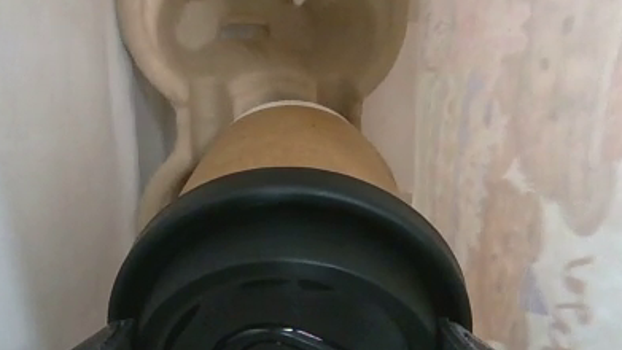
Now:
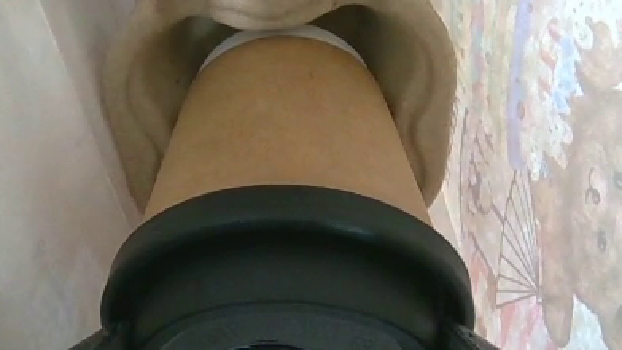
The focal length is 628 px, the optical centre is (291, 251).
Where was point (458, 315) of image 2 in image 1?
on the gripper
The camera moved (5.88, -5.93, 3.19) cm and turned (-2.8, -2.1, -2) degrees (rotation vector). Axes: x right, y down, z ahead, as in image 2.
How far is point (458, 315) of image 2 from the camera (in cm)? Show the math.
Match in image 1: it moves with the camera, so can't triangulate
Depth by eye: about 13.9 cm
